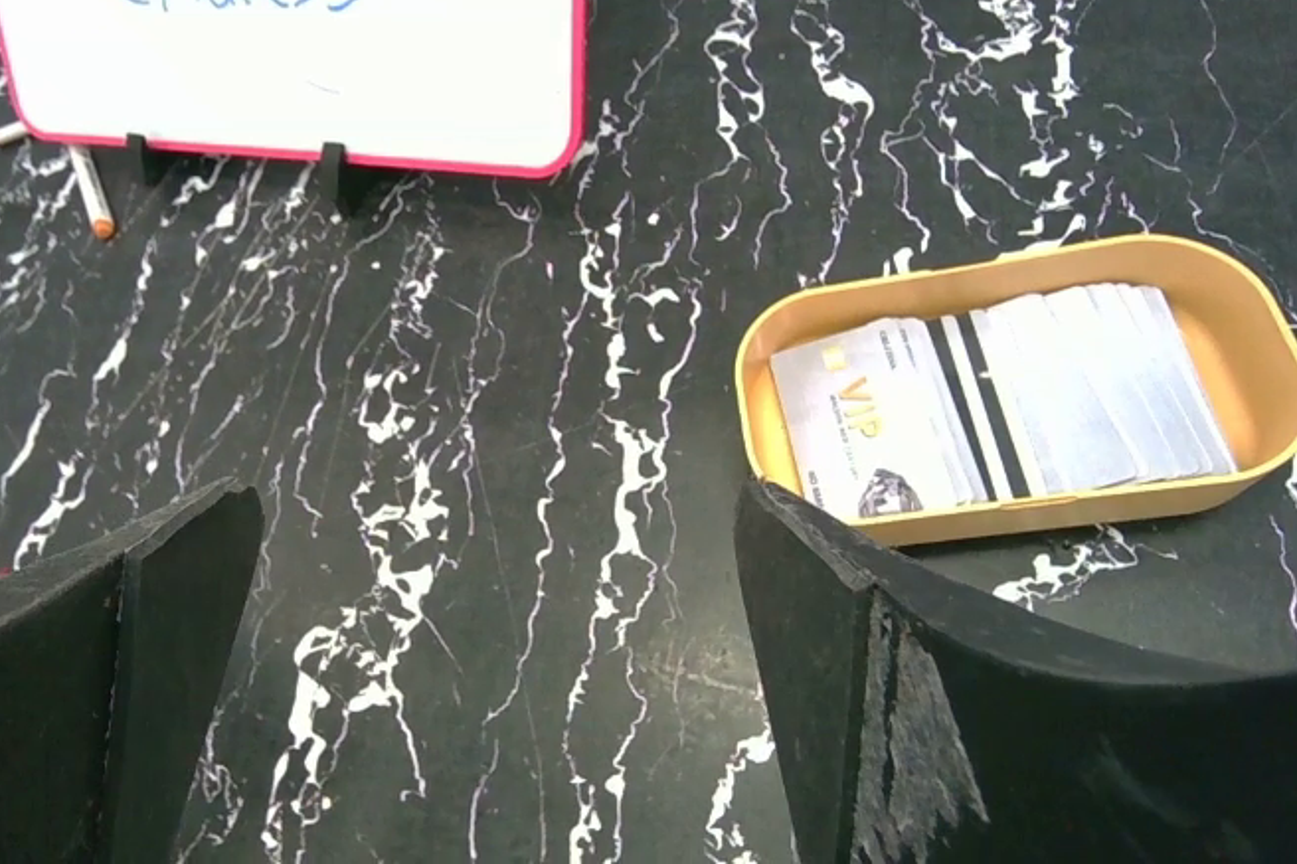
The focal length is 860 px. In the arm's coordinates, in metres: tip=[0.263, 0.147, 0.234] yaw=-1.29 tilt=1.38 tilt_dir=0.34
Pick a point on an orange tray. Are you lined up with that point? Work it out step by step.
Orange tray: at (1060, 503)
Going straight down, the gripper lands at: (676, 700)
Offset right in the image ≈ 0.146 m
Offset up in the image ≈ 0.053 m
Image right, in the arm's axes = (cos(yaw), sin(yaw)) = (cos(-1.29), sin(-1.29)) = (0.277, -0.961)
Image up, in the arm's axes = (-sin(yaw), cos(yaw)) = (0.961, 0.277)
Move = offset right · image right + offset up · image up = 0.146 · (0.277, -0.961) + 0.053 · (0.961, 0.277) = (0.091, -0.126) m
Goal = tip + move = (0.263, 0.147) + (0.091, -0.126) = (0.354, 0.021) m
Distance to move = √(0.091² + (-0.126)²) = 0.155 m
Lined up (within 0.02 m)? 0.155 ≥ 0.02, so no
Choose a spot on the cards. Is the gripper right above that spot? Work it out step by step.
Cards: at (1001, 410)
Going straight down, the gripper lands at: (676, 700)
Offset right in the image ≈ 0.140 m
Offset up in the image ≈ 0.098 m
Image right, in the arm's axes = (cos(yaw), sin(yaw)) = (cos(-1.29), sin(-1.29)) = (0.277, -0.961)
Image up, in the arm's axes = (-sin(yaw), cos(yaw)) = (0.961, 0.277)
Move = offset right · image right + offset up · image up = 0.140 · (0.277, -0.961) + 0.098 · (0.961, 0.277) = (0.133, -0.107) m
Goal = tip + move = (0.263, 0.147) + (0.133, -0.107) = (0.396, 0.040) m
Distance to move = √(0.133² + (-0.107)²) = 0.171 m
Lined up (within 0.02 m)? 0.171 ≥ 0.02, so no
